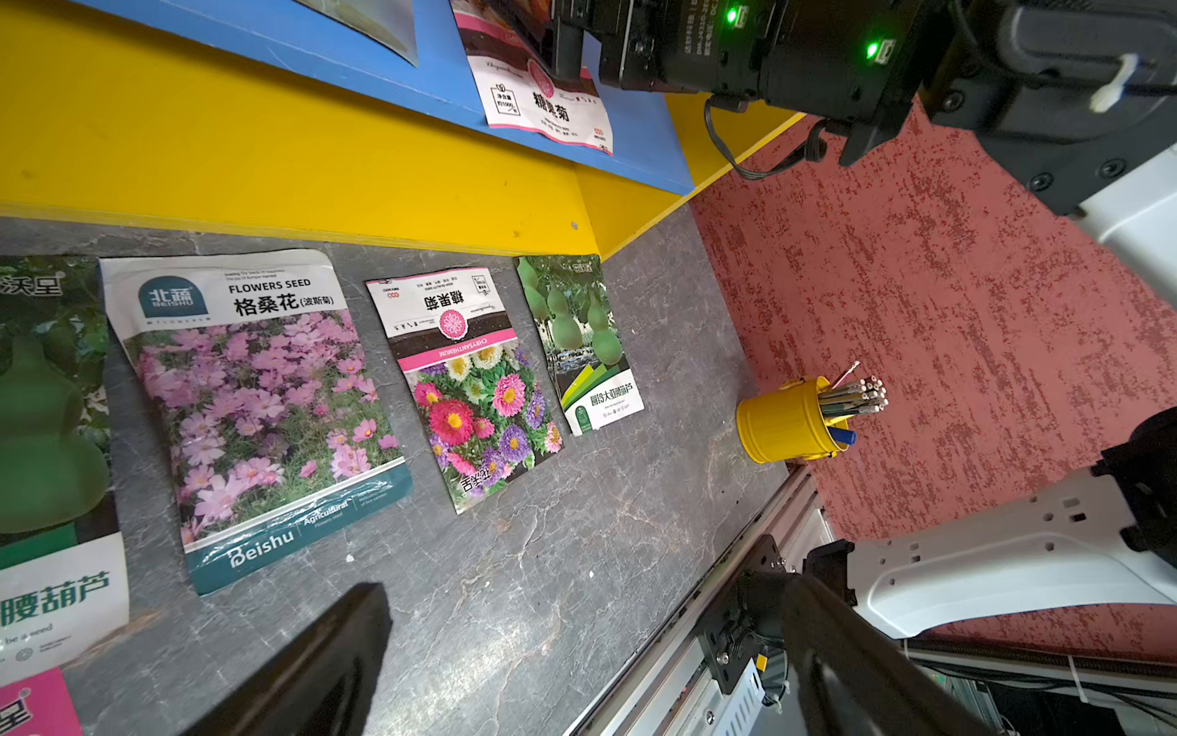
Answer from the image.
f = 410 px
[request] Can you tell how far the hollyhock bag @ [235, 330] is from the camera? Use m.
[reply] 0.241 m
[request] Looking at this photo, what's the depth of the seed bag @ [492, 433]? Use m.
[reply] 0.337 m
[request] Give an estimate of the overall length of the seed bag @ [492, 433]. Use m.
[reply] 0.170 m
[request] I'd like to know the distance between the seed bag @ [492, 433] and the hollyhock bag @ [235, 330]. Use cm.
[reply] 17.6 cm
